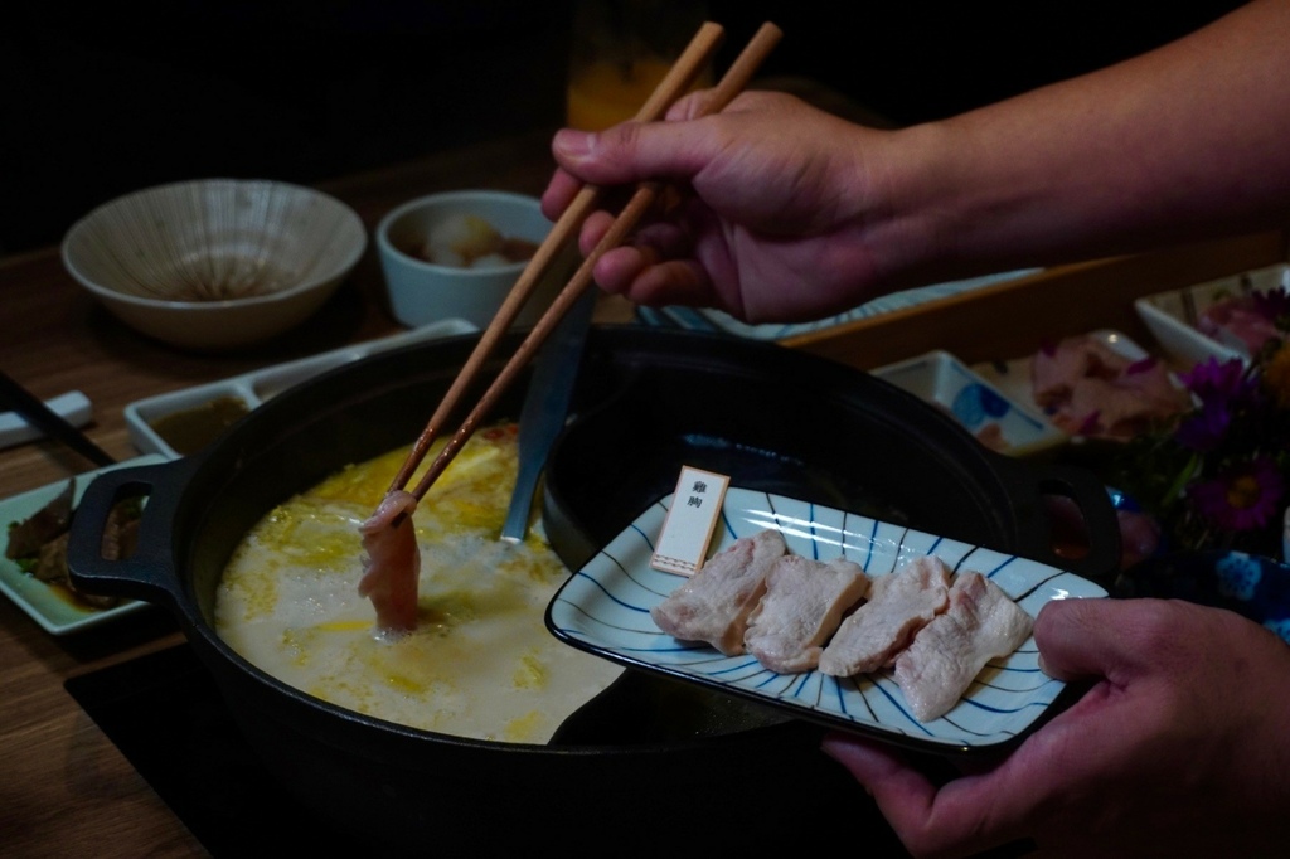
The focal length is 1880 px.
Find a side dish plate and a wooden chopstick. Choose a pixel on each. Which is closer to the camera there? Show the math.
Side dish plate: pixel (816, 697), depth ≈ 59.4 cm
Wooden chopstick: pixel (585, 270), depth ≈ 73.5 cm
Depths: 59.4 < 73.5
Answer: side dish plate
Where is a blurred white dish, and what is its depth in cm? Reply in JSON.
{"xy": [856, 312], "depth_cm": 96.5}
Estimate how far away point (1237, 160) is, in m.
0.686
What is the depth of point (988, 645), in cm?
60.9
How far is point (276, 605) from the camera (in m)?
0.695
